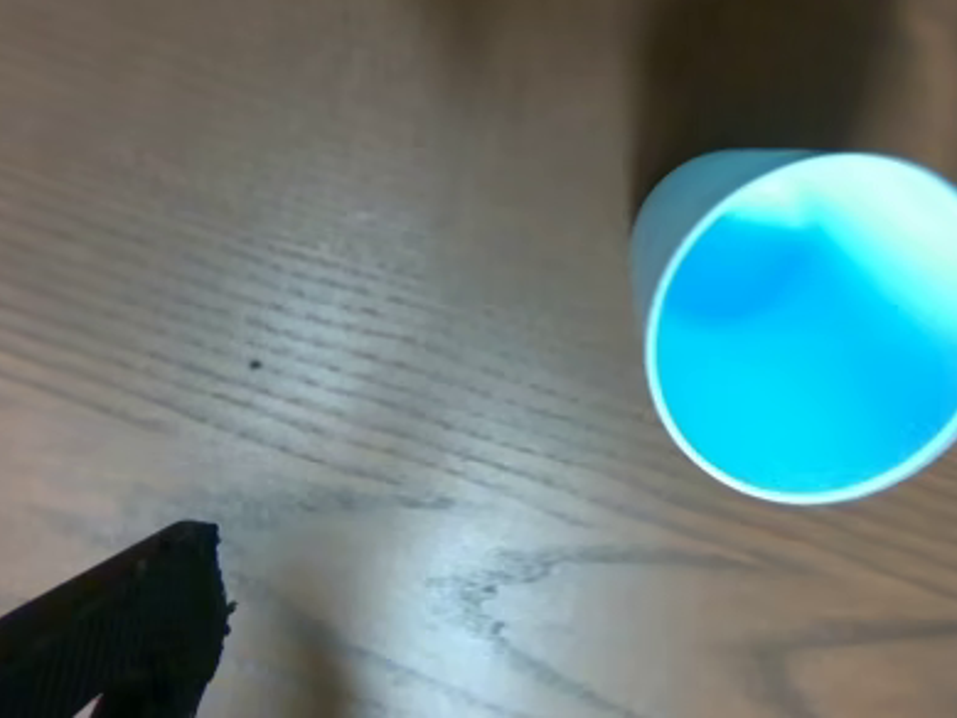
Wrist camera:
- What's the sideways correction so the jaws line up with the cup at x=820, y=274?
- From here, 70mm to the right.
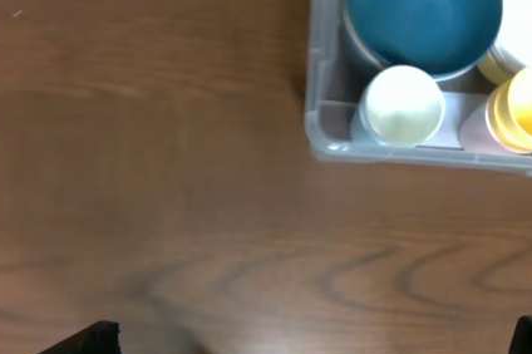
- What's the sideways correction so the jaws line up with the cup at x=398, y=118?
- From here, 86mm to the right.
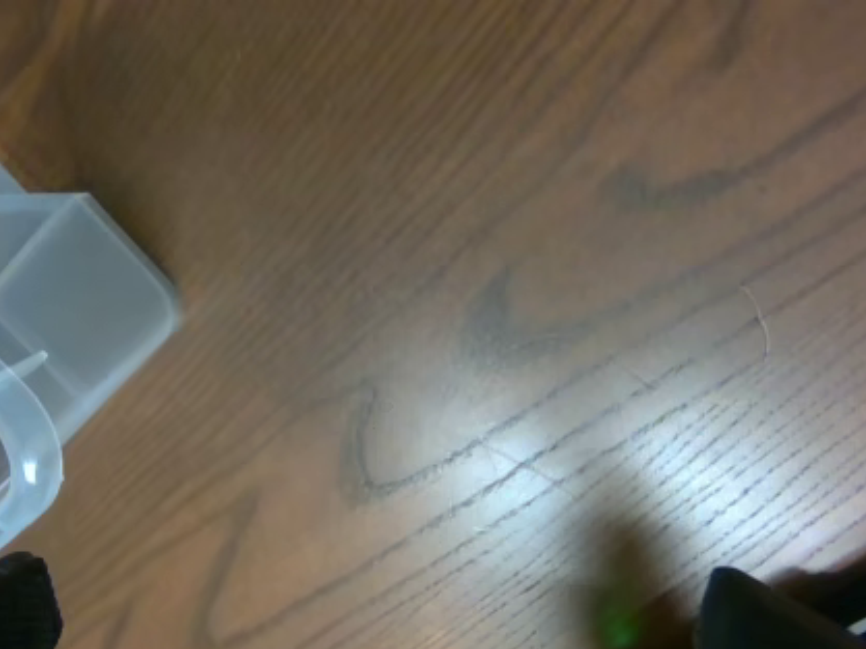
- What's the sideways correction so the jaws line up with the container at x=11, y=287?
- From here, 163mm to the left.
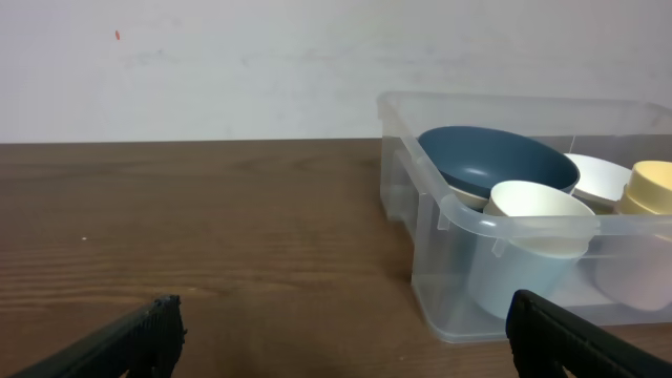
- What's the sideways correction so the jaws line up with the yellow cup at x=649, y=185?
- From here, 248mm to the right.
